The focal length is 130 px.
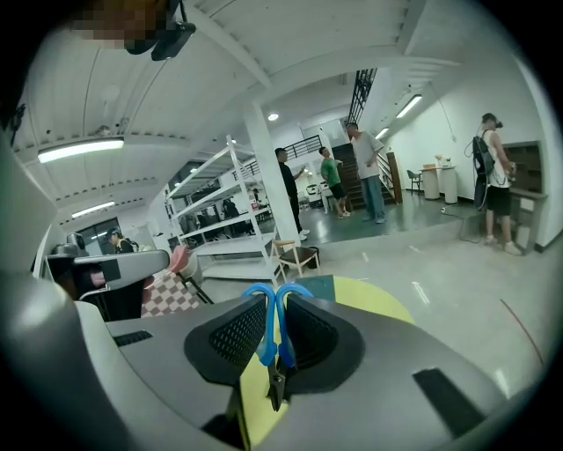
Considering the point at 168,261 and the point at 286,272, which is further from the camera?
the point at 286,272

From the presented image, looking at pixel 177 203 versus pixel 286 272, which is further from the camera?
pixel 177 203

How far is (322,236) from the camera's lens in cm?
215.6

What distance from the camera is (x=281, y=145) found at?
21.146 ft

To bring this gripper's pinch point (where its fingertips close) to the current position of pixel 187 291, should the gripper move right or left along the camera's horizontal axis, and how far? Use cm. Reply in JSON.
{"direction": "left", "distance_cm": 89.6}

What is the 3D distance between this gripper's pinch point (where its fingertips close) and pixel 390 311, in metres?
0.439

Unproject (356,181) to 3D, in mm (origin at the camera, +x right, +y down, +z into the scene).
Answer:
(2311, -1383, 3438)

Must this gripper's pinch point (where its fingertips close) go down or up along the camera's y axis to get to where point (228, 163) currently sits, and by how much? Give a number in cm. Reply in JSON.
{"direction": "up", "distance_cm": 101.1}

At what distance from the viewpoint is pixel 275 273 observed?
1.802 meters

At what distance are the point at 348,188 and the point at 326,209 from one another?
0.899 meters

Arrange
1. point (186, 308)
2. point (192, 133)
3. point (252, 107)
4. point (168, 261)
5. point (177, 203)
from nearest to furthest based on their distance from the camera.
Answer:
1. point (168, 261)
2. point (186, 308)
3. point (252, 107)
4. point (192, 133)
5. point (177, 203)

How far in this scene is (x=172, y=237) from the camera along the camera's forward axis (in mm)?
4551

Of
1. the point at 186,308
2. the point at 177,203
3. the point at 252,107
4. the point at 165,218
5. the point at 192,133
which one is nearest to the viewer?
the point at 186,308

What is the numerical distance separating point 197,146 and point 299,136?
5.658m

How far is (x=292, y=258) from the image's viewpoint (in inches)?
59.21

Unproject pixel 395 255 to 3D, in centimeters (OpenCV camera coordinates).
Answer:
(155.4, 35.2, 140.2)

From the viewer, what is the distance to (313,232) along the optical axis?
2.512 m

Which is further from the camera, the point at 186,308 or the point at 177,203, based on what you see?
the point at 177,203

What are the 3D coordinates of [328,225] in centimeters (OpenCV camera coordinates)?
(104.7, -8.4, 263.3)

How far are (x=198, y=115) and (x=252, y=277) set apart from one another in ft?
8.934

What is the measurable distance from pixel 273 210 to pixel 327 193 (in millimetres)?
2599

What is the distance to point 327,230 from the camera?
234.9 cm

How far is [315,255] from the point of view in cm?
148.3

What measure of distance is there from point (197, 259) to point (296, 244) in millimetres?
1379

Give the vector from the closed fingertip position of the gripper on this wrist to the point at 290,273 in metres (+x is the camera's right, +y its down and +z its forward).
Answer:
(0.201, 0.606, 1.809)

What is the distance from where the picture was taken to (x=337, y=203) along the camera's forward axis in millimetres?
2712

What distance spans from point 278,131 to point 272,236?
6842 millimetres
